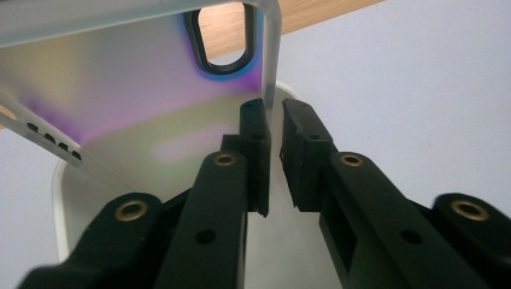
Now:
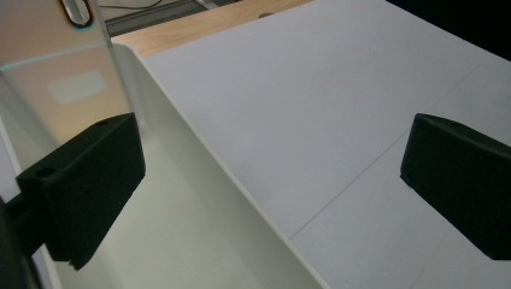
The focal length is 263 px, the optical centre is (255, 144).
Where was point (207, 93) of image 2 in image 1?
[367, 121]
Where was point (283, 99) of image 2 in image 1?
[496, 153]
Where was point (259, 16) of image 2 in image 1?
out of view
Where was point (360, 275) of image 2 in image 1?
out of view
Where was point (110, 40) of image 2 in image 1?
[268, 85]
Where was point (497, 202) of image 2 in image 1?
on the gripper
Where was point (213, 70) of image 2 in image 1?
[378, 76]
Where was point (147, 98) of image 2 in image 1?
hidden
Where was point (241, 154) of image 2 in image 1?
hidden
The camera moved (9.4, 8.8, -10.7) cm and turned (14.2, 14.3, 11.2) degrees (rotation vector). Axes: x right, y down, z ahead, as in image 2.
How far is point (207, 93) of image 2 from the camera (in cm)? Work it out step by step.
Same point in image 1: (367, 121)
Lens distortion: small
Corrected for the turn = (367, 121) rotated by (-14.2, -14.3, -11.2) degrees = (296, 172)
Shift in x = 296 − 207 = 89 px
Pixels from centre = 296 − 255 = 41 px
Depth = (focal length × move right − pixels from centre × move ahead) ÷ shift = (263 × 9.4 − 41 × (-10.7)) ÷ 89 = (2472.2 − (-438.7)) ÷ 89 = 2910.9 ÷ 89 = 32.7 cm
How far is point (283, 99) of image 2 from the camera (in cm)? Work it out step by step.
Same point in image 1: (496, 153)
Lens distortion: small
Corrected for the turn = (496, 153) rotated by (-14.2, -14.3, -11.2) degrees = (402, 178)
Shift in x = 402 − 283 = 119 px
Pixels from centre = 402 − 255 = 147 px
Depth = (focal length × move right − pixels from centre × move ahead) ÷ shift = (263 × 9.4 − 147 × (-10.7)) ÷ 119 = (2472.2 − (-1572.9)) ÷ 119 = 4045.1 ÷ 119 = 34.0 cm
